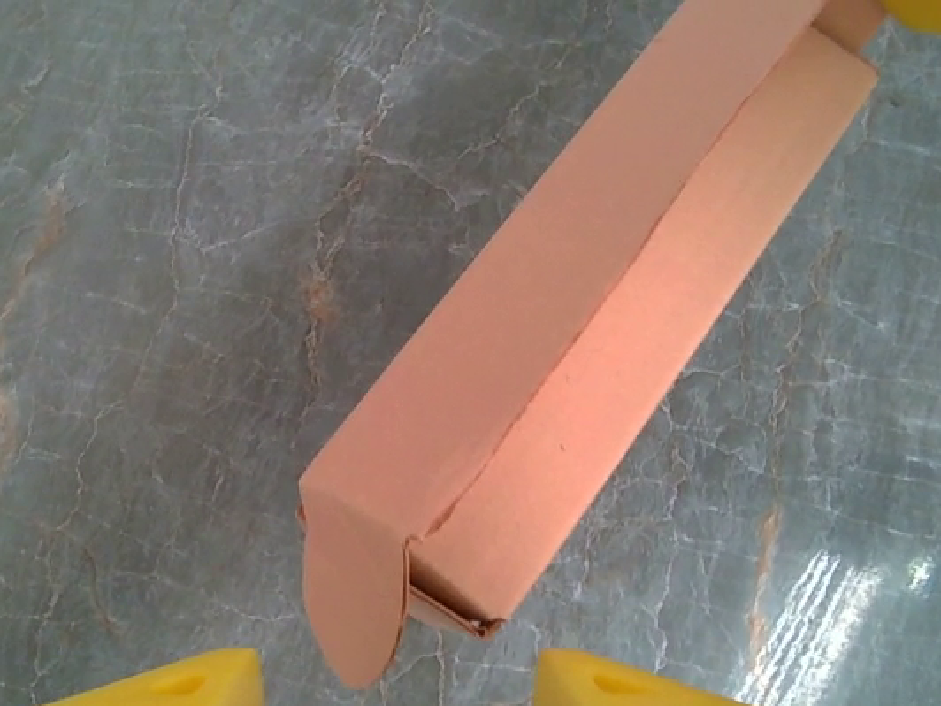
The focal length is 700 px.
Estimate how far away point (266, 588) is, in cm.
21.6
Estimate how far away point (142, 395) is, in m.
0.231
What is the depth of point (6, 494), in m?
0.221
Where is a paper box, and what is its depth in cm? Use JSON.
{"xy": [457, 478], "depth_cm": 11.1}
